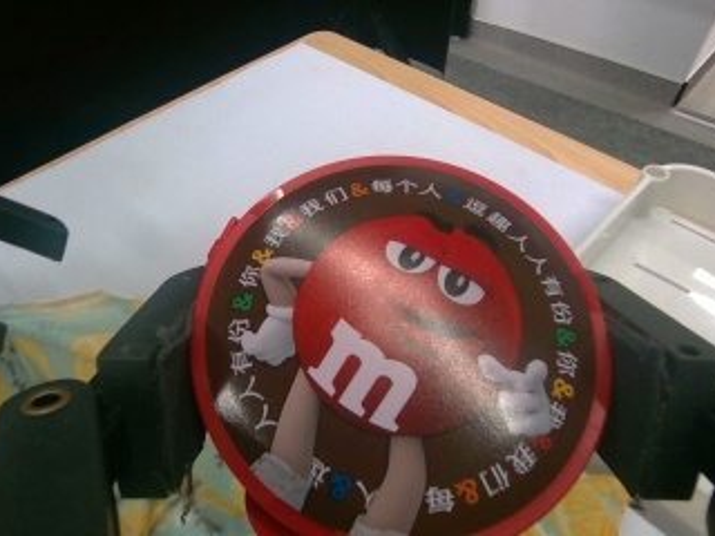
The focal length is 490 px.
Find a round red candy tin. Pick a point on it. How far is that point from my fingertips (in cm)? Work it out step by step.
Where the fingertips would meet: pixel (381, 295), depth: about 11.2 cm
Round red candy tin: pixel (401, 360), depth: about 7.3 cm
Ahead = object depth - fingertip depth = 7.3 - 11.2 = -3.9 cm
Right of the fingertips: about 0.0 cm
Down from the fingertips: about 0.7 cm
Total distance = sqrt(ahead^2 + right^2 + down^2) = sqrt((-3.9)^2 + 0.0^2 + 0.7^2) = 4.0 cm
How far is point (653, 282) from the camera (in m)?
0.312
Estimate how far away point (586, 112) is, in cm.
149.8
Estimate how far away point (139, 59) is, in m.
0.894
